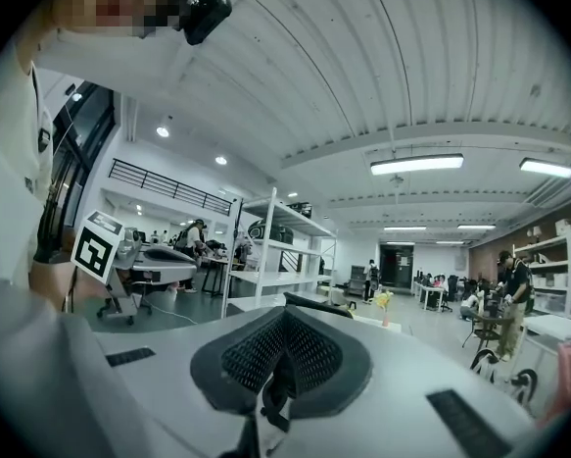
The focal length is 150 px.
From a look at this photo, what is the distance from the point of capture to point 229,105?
1468 millimetres

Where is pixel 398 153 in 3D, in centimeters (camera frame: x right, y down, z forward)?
(163.5, -111.6, 173.6)

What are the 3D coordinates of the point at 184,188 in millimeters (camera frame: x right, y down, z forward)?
(-4885, -1985, 6308)

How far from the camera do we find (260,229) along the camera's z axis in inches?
64.83

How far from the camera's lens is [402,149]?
1.643m

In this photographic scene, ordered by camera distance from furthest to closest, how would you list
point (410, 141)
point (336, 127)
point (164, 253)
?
point (336, 127) → point (410, 141) → point (164, 253)

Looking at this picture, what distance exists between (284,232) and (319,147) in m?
1.352

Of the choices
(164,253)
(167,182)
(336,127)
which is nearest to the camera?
(164,253)

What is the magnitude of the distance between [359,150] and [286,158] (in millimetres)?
1202

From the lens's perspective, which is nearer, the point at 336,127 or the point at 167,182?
the point at 336,127

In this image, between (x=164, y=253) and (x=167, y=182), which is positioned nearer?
(x=164, y=253)

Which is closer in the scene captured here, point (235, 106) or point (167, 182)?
point (235, 106)

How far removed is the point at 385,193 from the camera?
2.927 m

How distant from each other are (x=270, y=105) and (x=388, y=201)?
3044 mm

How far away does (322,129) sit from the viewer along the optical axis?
1.729m

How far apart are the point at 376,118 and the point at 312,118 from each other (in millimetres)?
758

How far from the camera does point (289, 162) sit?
233.6 cm

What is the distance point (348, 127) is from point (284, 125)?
2.671 feet

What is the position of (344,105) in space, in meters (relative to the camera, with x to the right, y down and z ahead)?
(0.641, -1.365, 1.310)

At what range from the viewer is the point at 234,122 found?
1.738m

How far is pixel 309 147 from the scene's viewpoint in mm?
2096

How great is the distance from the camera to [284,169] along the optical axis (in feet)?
7.858

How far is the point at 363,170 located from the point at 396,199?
1043 mm
